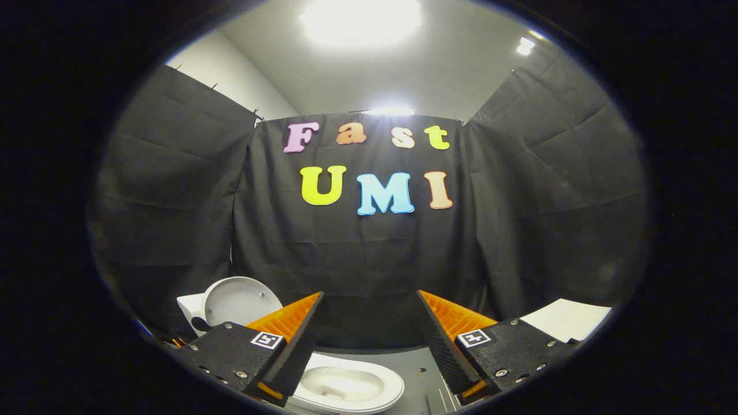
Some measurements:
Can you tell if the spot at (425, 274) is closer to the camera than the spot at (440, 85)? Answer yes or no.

yes

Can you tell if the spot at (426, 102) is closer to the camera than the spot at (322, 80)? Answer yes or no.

no

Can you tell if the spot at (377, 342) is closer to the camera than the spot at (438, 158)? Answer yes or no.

yes

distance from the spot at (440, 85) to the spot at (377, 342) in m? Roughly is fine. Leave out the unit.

3.1

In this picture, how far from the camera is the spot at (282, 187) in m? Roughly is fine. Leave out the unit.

1.2

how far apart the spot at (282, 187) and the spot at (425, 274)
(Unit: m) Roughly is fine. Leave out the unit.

1.1

